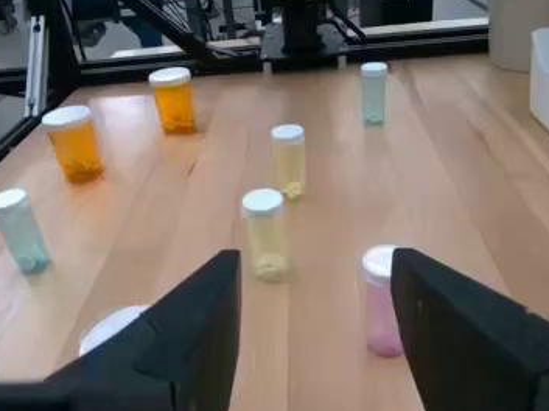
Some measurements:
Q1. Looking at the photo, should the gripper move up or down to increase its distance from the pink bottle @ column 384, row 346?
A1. up

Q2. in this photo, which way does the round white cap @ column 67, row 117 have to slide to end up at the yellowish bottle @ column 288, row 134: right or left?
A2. right

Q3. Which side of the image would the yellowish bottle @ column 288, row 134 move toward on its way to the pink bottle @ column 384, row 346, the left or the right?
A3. right

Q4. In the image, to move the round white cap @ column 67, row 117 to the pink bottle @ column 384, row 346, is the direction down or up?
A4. down

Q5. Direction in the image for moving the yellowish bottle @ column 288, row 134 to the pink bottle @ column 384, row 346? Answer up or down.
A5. down

